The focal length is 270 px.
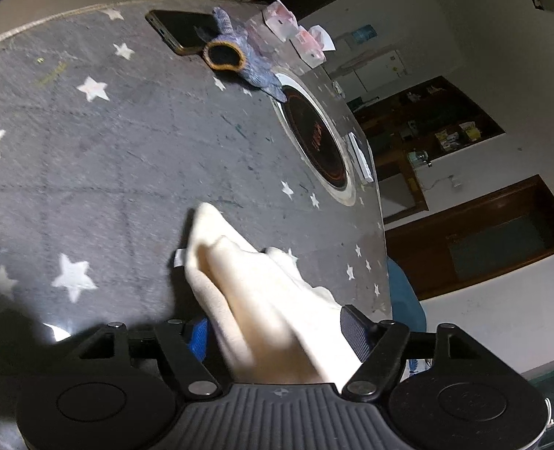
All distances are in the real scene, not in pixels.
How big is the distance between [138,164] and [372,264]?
460mm

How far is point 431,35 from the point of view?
3.233 meters

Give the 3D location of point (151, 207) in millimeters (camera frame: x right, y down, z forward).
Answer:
(-81, -12, 163)

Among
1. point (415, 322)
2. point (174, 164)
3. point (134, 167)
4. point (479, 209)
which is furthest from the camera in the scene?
point (479, 209)

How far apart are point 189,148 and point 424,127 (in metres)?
4.183

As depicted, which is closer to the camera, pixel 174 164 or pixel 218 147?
pixel 174 164

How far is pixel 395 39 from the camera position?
138.19 inches

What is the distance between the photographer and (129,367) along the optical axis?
59 millimetres

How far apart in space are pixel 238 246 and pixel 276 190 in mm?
142

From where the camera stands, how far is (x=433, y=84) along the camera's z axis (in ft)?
12.315

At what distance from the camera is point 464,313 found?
1.570 metres

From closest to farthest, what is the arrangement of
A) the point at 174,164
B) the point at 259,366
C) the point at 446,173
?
the point at 259,366
the point at 174,164
the point at 446,173

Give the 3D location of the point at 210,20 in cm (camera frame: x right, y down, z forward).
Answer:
(-9.7, -29.6, 30.2)

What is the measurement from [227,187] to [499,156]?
3169mm

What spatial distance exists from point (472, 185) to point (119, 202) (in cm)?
293.0

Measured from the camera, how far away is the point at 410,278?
2.201m

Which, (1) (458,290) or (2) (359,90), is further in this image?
(2) (359,90)

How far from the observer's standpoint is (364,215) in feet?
1.912

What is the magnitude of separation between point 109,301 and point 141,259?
0.033 meters

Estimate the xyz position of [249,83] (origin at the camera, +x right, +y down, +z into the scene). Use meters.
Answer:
(-0.039, -0.201, 0.349)

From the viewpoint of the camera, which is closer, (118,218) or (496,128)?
(118,218)

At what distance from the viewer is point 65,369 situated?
0.049m

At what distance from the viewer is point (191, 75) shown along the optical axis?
0.246m
